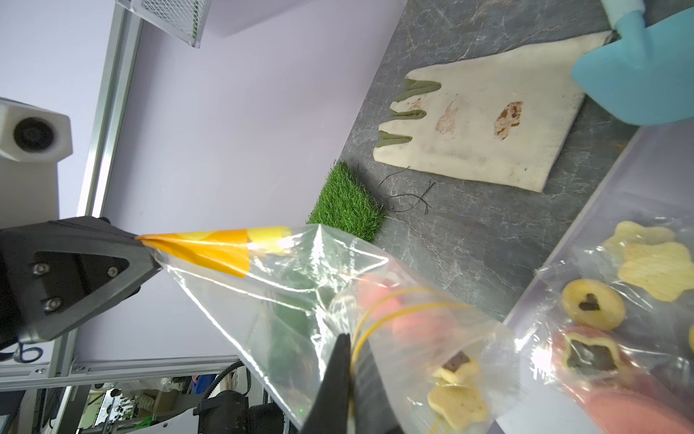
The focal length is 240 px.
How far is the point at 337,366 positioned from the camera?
7.5cm

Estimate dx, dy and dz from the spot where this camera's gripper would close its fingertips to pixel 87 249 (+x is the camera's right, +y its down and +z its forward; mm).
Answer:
(-138, -32, 32)

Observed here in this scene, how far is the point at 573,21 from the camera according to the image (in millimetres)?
219

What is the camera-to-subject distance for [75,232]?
0.416 ft

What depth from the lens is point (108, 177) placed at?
41.7 cm

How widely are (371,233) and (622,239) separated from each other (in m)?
0.25

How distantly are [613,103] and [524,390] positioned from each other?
0.661 feet

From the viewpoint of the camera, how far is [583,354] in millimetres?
162

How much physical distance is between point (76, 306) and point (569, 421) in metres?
0.31

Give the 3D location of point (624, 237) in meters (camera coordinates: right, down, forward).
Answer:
(0.181, 0.017, 0.158)

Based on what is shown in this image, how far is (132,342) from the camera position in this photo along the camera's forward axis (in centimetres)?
58.7

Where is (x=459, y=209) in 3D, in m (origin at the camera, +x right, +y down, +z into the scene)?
(0.122, -0.002, 0.268)

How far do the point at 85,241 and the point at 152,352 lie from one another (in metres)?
0.69

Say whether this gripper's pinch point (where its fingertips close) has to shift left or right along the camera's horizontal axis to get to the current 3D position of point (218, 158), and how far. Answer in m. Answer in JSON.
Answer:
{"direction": "left", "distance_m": 0.263}

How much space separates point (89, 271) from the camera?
138 millimetres

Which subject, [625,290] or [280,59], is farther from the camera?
[280,59]

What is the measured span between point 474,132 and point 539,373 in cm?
21.1

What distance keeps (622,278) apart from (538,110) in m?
0.14

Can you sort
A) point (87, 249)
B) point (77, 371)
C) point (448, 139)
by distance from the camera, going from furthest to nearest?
point (77, 371) → point (448, 139) → point (87, 249)

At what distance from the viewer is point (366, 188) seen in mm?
417

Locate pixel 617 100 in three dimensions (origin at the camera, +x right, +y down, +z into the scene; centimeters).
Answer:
(18.9, -7.2, 16.9)

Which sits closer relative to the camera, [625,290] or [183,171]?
[625,290]

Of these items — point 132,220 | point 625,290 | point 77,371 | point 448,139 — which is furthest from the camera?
point 77,371

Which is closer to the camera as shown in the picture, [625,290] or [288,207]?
[625,290]

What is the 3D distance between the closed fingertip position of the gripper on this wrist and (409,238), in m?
0.23

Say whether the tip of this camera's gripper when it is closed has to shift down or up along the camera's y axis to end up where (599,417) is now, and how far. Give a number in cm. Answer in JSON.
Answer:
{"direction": "down", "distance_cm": 6.8}

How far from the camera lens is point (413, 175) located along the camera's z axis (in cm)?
33.6
